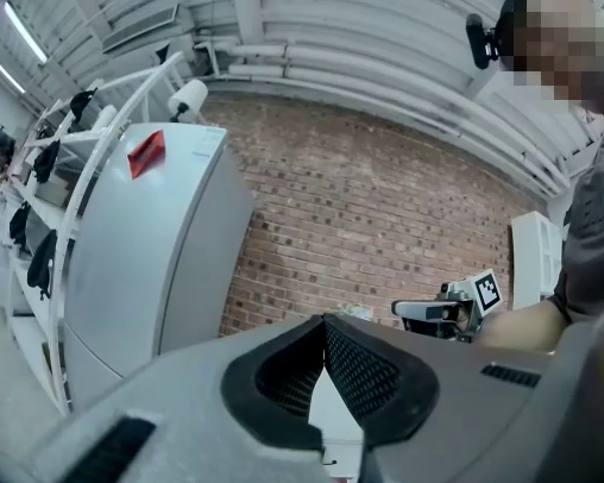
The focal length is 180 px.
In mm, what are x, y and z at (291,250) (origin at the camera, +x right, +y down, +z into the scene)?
(-58, 52, 1032)

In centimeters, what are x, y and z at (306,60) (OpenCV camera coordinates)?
(0.6, -125.1, 89.5)

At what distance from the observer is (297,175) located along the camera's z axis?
1.114 metres

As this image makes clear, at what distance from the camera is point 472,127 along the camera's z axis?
0.918m

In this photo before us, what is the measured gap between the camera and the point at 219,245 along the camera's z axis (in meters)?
0.715

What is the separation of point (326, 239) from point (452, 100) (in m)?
1.343

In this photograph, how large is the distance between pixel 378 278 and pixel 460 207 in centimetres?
90.5

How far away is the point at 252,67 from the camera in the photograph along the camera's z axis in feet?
3.273

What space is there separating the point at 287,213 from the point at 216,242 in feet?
1.595

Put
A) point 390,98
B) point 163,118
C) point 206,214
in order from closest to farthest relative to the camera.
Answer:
point 206,214, point 163,118, point 390,98

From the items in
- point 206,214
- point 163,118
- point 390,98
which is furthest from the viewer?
point 390,98

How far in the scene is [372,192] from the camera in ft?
3.592

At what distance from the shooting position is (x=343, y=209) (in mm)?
1073

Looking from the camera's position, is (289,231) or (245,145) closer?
(289,231)

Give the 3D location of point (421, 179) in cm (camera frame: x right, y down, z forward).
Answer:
(88.1, -45.3, 111.5)

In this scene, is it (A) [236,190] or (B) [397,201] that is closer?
(A) [236,190]

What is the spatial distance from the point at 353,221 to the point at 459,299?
2.801 ft

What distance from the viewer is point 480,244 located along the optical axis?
102.2 cm

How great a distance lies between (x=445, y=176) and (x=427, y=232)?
21.52 inches

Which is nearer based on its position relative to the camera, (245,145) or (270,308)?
(270,308)

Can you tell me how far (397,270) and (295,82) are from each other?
4.972ft

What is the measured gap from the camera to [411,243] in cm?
103.4

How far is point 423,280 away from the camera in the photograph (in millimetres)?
993
